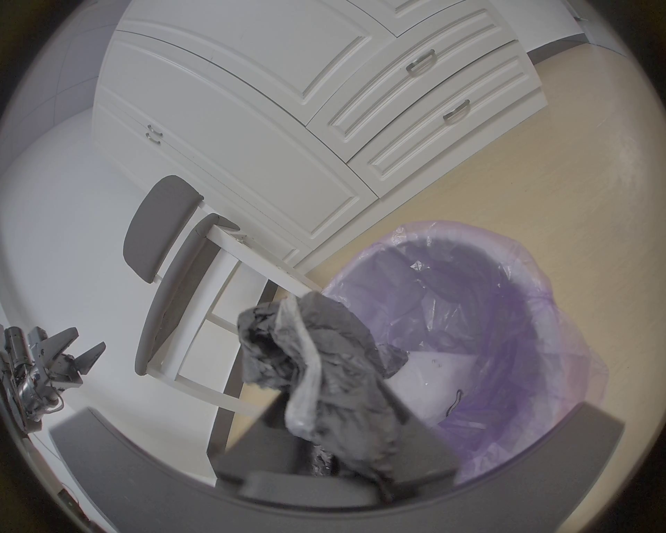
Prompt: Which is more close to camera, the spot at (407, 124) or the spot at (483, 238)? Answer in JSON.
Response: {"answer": "spot at (483, 238)"}

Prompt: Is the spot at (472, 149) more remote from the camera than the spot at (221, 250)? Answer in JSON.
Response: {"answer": true}

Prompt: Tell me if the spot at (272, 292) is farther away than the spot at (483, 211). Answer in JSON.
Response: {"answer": true}

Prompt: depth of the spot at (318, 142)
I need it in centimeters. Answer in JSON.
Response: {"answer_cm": 52.2}

